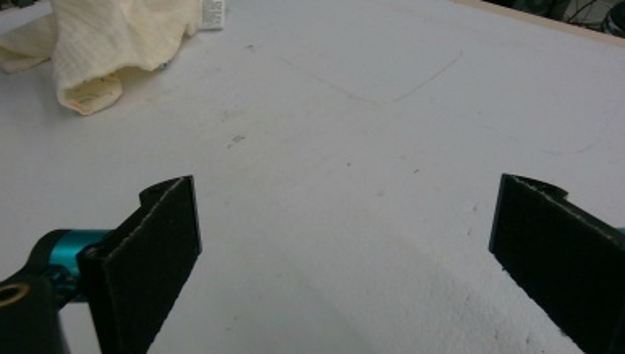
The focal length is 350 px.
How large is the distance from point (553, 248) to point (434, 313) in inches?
3.92

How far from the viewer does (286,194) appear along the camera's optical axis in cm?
21.6

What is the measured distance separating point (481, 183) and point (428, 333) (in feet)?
0.356

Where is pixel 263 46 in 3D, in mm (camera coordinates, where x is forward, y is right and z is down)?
(355, -50, -133)

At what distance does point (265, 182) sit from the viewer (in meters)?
0.224

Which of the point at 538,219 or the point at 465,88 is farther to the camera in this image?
the point at 465,88

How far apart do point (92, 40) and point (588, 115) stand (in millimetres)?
400

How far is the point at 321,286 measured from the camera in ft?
0.572

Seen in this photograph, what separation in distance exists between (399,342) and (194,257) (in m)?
0.106

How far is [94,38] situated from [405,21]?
0.992ft

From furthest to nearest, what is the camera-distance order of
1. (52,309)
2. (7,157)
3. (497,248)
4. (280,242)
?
(7,157) > (280,242) > (497,248) > (52,309)

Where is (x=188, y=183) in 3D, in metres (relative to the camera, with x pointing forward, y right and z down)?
(0.094, -0.034, 0.002)

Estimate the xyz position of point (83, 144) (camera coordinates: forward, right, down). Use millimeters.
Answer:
(256, -170, -24)

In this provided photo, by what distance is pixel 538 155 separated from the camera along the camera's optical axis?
24.1 centimetres

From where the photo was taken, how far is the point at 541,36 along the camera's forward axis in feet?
1.175

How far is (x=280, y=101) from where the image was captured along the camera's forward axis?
28.6cm

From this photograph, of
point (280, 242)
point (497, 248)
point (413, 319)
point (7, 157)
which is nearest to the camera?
point (497, 248)

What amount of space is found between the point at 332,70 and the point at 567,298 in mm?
273

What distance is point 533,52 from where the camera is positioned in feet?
1.107

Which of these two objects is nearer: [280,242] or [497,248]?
[497,248]

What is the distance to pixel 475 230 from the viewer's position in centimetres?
19.9

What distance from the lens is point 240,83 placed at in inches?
12.07
